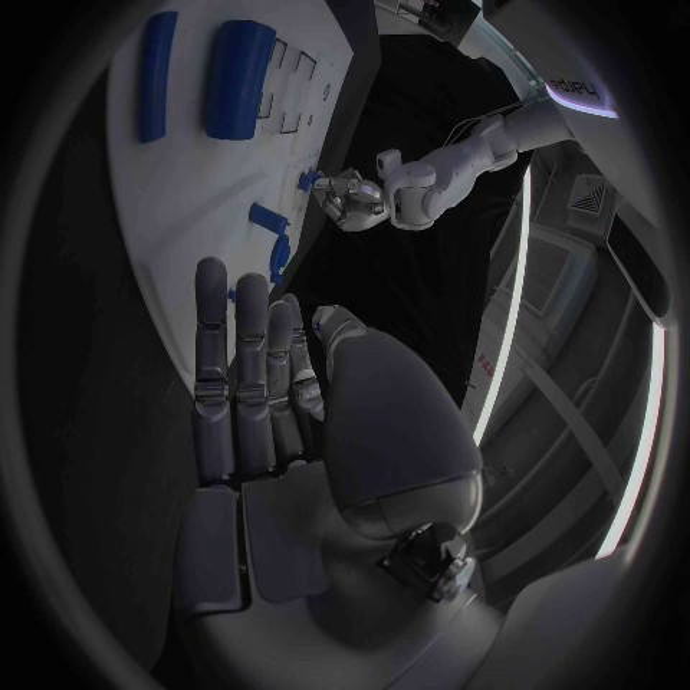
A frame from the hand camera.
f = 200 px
Input: Where along the depth axis is the surface at [262, 217], counting from the camera in centimeters? Roughly is fine.
Output: Approx. 16 cm
Input: What is the true 3D distance from the surface at [456, 247] to the surface at [262, 217] in centimeters? Roughly is fine.
Output: Approx. 108 cm
Input: Camera-to-surface at [181, 404] range in centimeters? Roughly is fine.
Output: Approx. 18 cm
Input: Could you tell me how far apart the surface at [181, 404] and the surface at [178, 262] really are in centimeters? Roughly is fine.
Output: Approx. 15 cm
Input: How much more depth does the surface at [456, 247] have than the surface at [178, 262] in centimeters? Roughly is fine.
Output: Approx. 81 cm
